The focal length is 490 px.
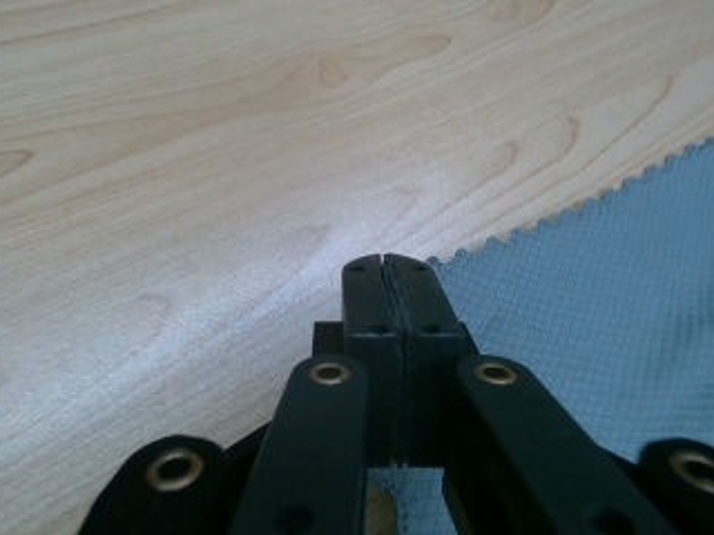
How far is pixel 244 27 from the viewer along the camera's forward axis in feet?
0.604

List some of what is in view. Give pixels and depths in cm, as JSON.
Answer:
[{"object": "cloth", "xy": [641, 299], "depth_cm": 15.9}]

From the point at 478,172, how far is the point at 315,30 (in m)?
0.087

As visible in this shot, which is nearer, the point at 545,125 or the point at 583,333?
the point at 583,333

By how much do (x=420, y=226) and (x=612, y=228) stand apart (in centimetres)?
7.0

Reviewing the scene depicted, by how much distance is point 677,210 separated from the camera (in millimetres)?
183

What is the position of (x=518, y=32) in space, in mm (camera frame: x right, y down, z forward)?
(71, -104, 216)

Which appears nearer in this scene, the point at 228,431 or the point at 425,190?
the point at 228,431

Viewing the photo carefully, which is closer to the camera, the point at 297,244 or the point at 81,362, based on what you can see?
the point at 81,362

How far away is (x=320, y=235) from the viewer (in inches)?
5.89

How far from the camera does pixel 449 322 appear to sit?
8.6 centimetres

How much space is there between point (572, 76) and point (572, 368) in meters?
0.136

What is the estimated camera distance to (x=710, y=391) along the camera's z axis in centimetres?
14.0

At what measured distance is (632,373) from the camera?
138mm

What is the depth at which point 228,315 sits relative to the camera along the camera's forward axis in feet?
0.435

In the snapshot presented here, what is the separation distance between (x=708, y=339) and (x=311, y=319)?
12.2 cm

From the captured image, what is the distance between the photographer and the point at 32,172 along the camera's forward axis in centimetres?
13.9

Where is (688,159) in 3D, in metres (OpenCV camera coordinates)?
(0.132, -0.043, 0.198)
